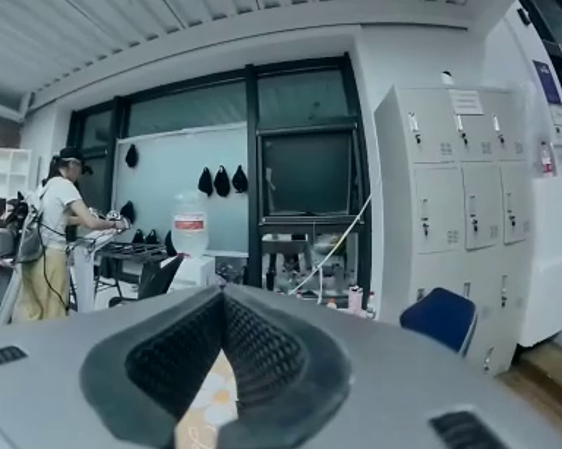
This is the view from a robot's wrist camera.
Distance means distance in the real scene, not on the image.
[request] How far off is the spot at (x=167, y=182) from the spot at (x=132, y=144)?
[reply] 0.69 m
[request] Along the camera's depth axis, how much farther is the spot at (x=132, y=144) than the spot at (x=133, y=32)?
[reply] 0.70 m
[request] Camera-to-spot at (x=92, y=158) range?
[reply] 2.05 m
